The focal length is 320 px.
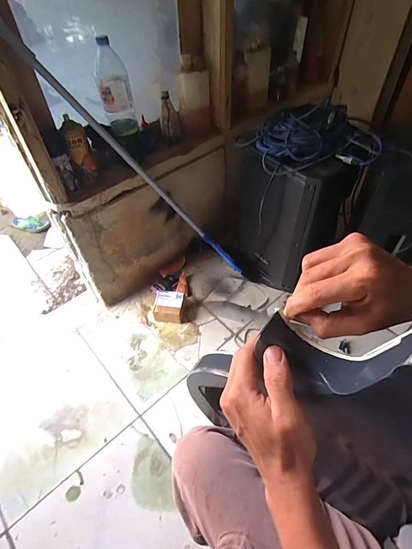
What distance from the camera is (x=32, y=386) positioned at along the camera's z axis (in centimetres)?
104.4

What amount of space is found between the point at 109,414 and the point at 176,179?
0.794m

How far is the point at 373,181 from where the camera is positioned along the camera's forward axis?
88.4cm

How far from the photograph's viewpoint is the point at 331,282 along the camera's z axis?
279 mm

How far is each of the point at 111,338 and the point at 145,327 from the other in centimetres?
12.1

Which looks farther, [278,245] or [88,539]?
[278,245]

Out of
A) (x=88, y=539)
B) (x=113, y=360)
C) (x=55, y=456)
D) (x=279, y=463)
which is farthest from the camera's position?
(x=113, y=360)

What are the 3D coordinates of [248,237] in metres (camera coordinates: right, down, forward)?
(0.161, -0.140, 1.220)

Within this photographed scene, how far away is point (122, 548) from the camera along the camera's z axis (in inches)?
30.18

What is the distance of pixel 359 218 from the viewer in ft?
3.202

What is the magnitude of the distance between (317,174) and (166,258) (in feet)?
2.097

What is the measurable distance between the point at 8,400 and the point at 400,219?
1.294 meters

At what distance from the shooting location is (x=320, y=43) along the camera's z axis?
128.0 centimetres

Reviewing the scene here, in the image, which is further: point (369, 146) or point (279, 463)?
point (369, 146)

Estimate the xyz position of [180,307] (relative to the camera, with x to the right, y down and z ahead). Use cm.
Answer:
(-8.9, 11.4, 112.2)

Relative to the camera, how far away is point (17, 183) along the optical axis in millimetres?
1763

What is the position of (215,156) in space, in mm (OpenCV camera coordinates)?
(36, -430, 1174)

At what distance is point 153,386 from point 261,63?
3.702 feet

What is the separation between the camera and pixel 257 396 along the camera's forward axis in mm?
294

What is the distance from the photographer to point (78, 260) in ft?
3.525

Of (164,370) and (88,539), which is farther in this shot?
(164,370)

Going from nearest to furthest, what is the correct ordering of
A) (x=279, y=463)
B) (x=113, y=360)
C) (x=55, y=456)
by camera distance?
(x=279, y=463) < (x=55, y=456) < (x=113, y=360)

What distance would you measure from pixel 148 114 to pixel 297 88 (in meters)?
0.654
